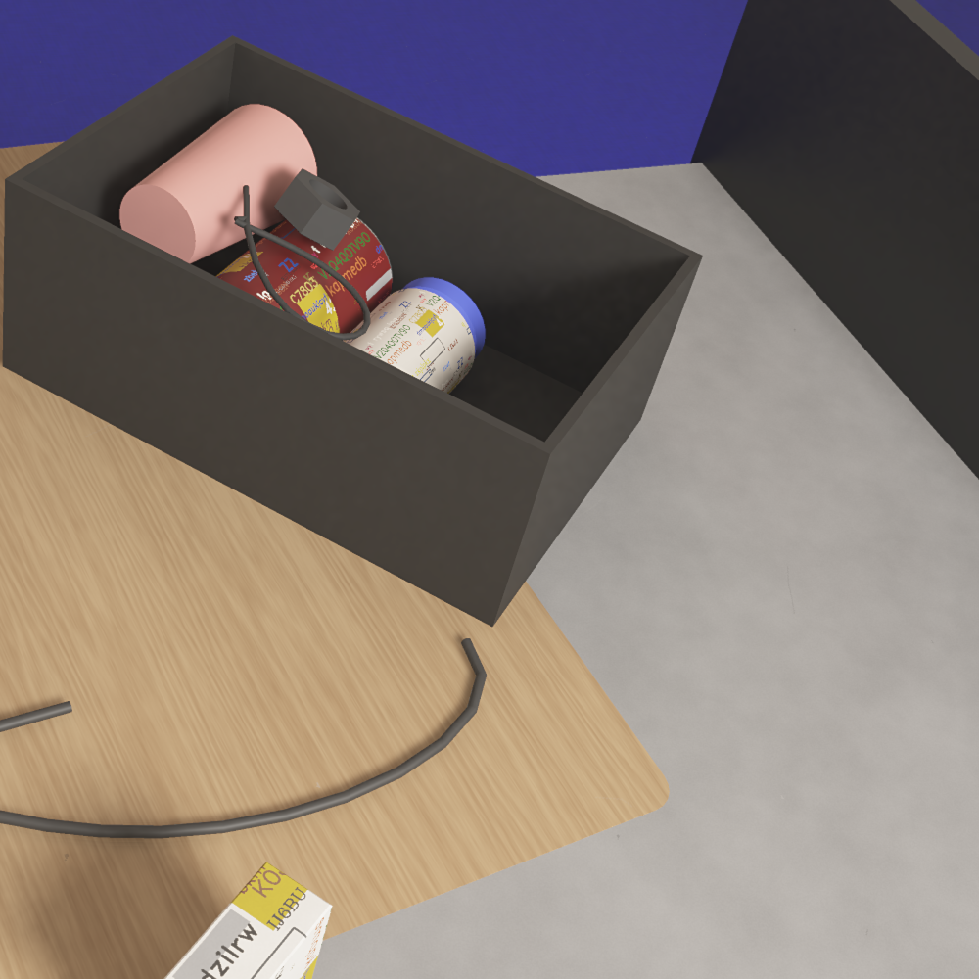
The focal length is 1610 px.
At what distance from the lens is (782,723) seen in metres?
0.799

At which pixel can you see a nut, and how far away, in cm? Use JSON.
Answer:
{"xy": [317, 209], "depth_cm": 83.7}

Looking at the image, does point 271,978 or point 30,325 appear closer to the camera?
point 271,978

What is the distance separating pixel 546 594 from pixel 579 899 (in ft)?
0.583

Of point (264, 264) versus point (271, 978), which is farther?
point (264, 264)

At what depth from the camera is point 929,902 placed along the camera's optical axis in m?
0.740

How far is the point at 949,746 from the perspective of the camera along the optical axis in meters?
0.812

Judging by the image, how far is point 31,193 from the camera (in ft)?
2.543

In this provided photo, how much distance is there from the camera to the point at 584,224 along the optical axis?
2.884 feet

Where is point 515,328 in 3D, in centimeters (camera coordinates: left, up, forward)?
(-1.5, 9.4, 94.1)

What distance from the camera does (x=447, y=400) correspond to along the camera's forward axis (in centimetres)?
73.2

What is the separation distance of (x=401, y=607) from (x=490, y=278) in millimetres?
227

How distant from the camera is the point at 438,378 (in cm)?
85.6

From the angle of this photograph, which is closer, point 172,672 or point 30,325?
point 172,672

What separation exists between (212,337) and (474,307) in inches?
6.86

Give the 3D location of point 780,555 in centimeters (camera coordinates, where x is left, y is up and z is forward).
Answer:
(-16.1, -3.6, 88.7)

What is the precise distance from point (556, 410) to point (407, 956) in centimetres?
36.5

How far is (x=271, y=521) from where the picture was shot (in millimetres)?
821
